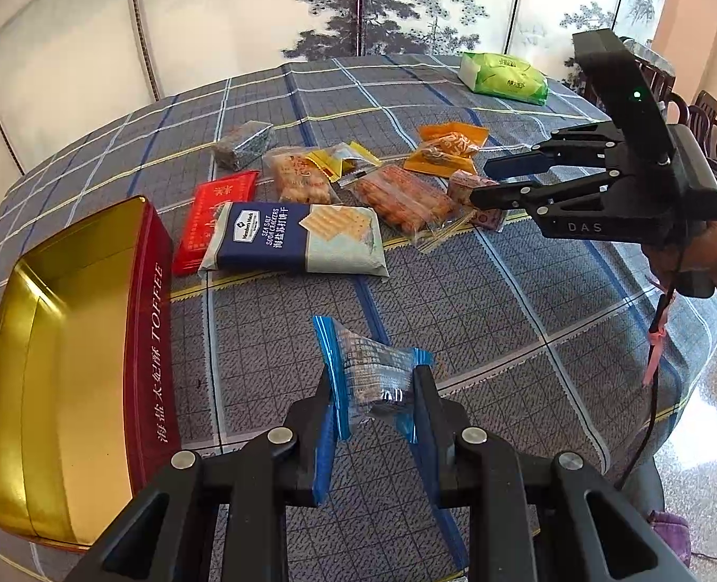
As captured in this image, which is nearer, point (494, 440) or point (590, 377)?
point (494, 440)

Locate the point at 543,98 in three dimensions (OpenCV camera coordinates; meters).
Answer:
(0.301, -0.323, 0.404)

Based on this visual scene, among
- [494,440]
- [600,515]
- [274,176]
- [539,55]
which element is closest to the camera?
[600,515]

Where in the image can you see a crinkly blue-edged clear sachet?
(374, 373)

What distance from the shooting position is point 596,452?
14.0 cm

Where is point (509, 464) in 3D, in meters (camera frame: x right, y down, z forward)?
(0.035, 0.042, 0.064)

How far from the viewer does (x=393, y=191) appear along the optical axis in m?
0.236

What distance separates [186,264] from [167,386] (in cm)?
9.3

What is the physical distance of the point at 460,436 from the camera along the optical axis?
76 millimetres

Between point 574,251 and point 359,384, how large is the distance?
232 mm

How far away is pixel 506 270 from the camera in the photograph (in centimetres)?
21.9

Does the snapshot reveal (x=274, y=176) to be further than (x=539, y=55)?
No

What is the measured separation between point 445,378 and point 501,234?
0.436 ft

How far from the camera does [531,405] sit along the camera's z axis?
0.534 ft

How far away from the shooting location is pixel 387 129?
1.091 ft

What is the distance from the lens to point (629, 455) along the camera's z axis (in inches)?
5.29

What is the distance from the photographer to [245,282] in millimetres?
215

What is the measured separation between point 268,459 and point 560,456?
0.242ft
